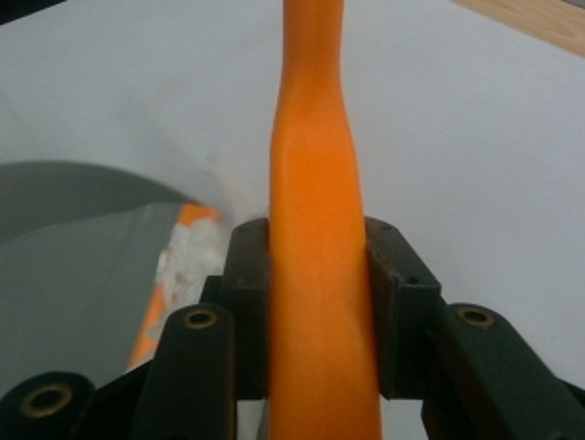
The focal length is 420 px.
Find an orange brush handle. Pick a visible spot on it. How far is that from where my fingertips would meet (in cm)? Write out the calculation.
Where the fingertips would meet: at (307, 253), depth ≈ 11.2 cm
Orange brush handle: at (324, 396), depth ≈ 7.8 cm
Ahead = object depth − fingertip depth = 7.8 − 11.2 = -3.4 cm
Right of the fingertips ≈ 0.0 cm
Down from the fingertips ≈ 2.5 cm
Straight-line distance = √(ahead² + right² + down²) = √((-3.4)² + 0.0² + 2.5²) = 4.2 cm
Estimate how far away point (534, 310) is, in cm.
16.8
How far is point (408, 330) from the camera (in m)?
0.08
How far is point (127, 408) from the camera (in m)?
0.07
